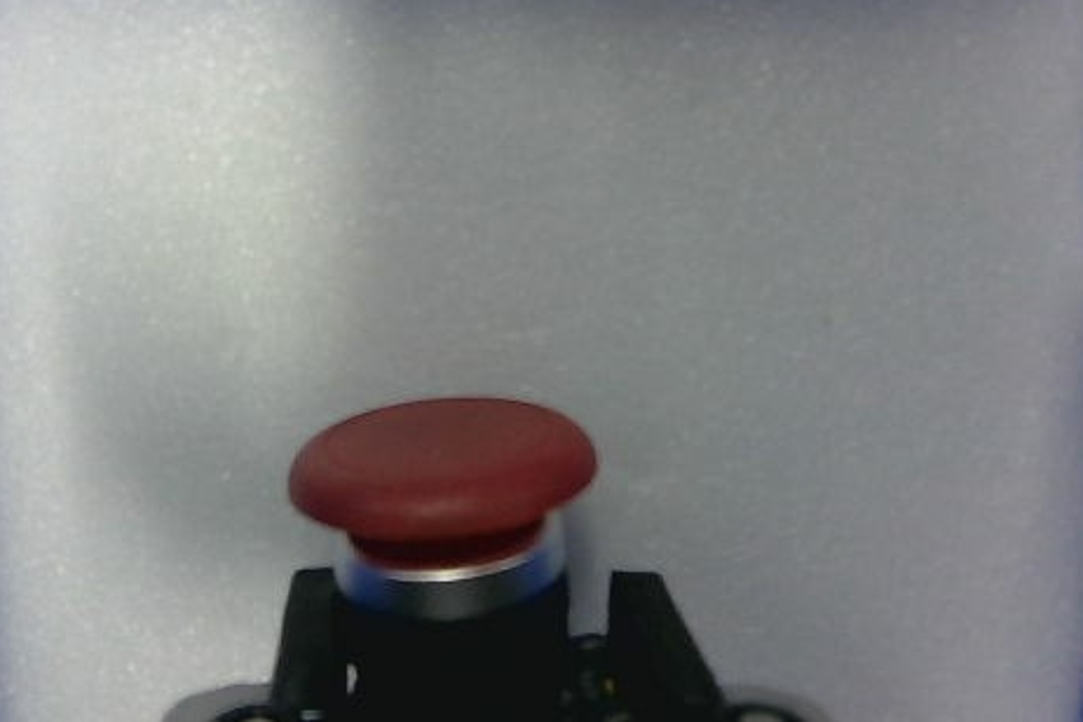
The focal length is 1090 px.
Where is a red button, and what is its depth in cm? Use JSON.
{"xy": [437, 484], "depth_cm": 13.1}
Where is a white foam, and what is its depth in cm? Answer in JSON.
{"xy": [765, 214], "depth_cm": 15.9}
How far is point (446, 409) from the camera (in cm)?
15.5
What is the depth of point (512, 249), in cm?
16.0
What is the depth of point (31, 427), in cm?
16.3
